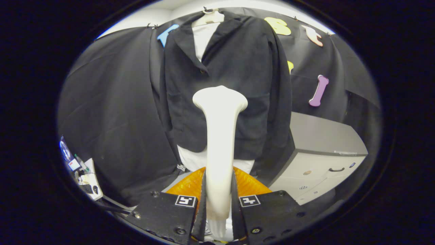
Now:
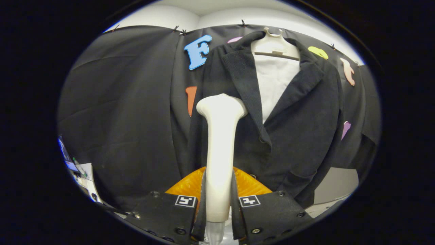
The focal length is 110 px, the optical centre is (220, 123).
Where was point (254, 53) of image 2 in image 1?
[193, 27]
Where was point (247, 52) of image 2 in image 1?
[187, 27]
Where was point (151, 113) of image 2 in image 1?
[136, 95]
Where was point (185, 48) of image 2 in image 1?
[158, 38]
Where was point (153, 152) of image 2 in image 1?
[143, 131]
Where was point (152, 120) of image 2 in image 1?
[137, 101]
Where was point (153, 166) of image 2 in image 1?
[146, 145]
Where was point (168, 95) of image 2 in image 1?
[148, 78]
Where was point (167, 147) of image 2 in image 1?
[155, 124]
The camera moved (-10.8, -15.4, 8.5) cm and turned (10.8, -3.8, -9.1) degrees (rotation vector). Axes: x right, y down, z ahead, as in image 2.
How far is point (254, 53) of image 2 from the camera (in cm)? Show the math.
Match in image 1: (193, 27)
Lens distortion: too large to triangulate
Depth ~ 21.6 cm
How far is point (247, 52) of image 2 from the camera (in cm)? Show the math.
Match in image 1: (187, 27)
Lens distortion: too large to triangulate
Depth ~ 20.8 cm
